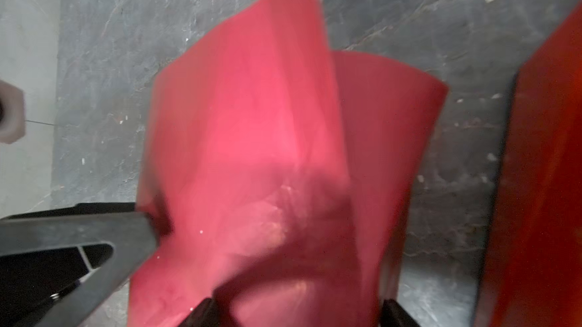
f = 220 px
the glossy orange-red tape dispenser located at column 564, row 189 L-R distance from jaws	Right: 7 centimeters.
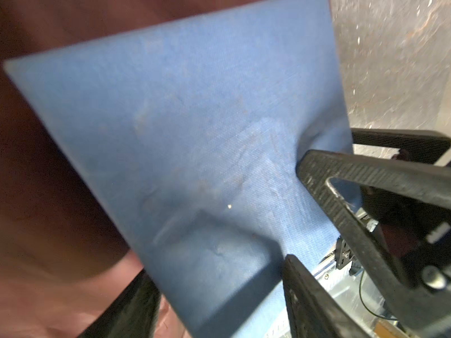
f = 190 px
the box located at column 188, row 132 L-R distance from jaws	Left: 1 centimeter.
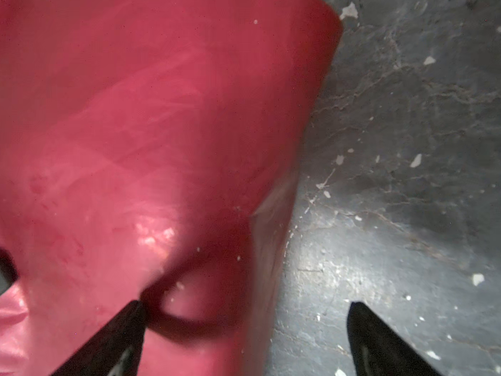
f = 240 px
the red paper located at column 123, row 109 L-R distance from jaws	Left: 4 centimeters.
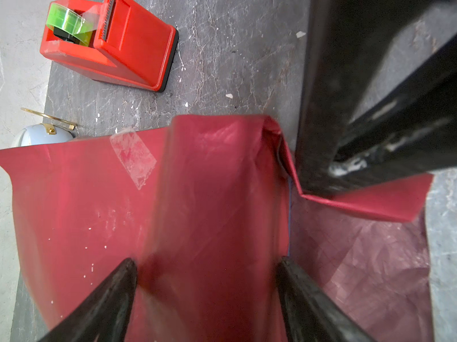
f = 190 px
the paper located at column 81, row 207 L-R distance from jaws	Left: 8 centimeters.
